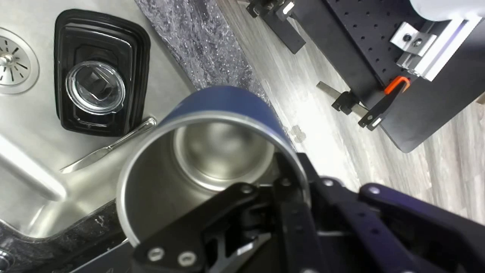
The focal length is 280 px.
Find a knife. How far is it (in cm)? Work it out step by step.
Location: (73, 167)
Edges: (64, 173), (155, 120)
Size in pixels = √((155 - 64)² + (173 - 120)²) = 105 px
Actual size ≈ 22.4 cm
Distance = focal length × actual size / size in pixels = 280 × 22.4 / 105 = 59.7 cm
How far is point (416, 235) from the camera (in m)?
0.106
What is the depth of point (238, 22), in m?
1.217
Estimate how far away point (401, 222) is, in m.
0.111
